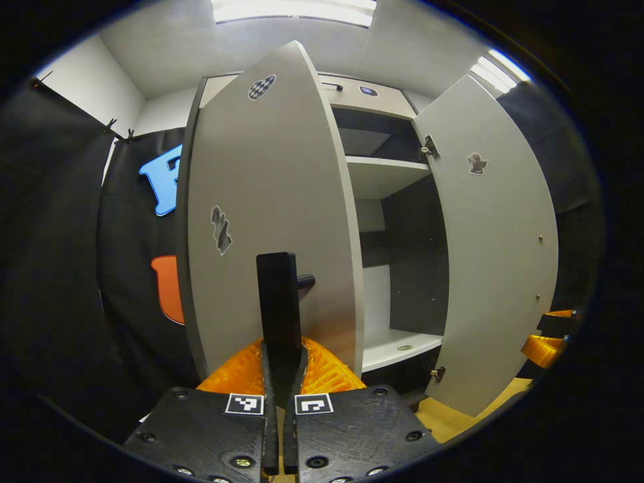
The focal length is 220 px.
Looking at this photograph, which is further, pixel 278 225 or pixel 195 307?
pixel 195 307

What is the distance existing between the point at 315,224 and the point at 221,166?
160 millimetres

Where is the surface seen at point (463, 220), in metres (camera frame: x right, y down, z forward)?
(0.275, -0.046, 0.345)

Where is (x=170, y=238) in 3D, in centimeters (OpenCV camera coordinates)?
(-53.6, -1.5, 62.9)

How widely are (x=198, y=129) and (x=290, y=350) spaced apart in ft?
1.247

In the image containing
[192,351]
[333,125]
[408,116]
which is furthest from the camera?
[408,116]

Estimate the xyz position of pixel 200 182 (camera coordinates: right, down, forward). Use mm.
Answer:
(-159, -93, 245)

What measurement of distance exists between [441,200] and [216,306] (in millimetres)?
460

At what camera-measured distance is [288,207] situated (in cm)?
16.2

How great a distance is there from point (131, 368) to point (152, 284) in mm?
440

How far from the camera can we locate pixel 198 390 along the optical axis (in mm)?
55

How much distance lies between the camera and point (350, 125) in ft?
1.445

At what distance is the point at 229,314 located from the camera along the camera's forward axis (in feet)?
0.659

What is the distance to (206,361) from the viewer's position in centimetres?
23.7

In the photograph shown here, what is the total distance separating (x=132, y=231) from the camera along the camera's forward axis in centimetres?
55.6

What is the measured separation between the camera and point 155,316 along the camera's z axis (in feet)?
1.781

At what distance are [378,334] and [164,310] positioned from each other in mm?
744

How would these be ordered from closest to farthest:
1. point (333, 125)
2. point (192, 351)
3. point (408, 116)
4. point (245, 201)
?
1. point (333, 125)
2. point (245, 201)
3. point (192, 351)
4. point (408, 116)

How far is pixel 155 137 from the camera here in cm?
63.4

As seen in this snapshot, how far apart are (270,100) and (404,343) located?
61.3 cm

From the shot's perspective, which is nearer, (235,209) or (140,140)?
(235,209)

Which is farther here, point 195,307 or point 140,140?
point 140,140

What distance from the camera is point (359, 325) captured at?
12.6 cm
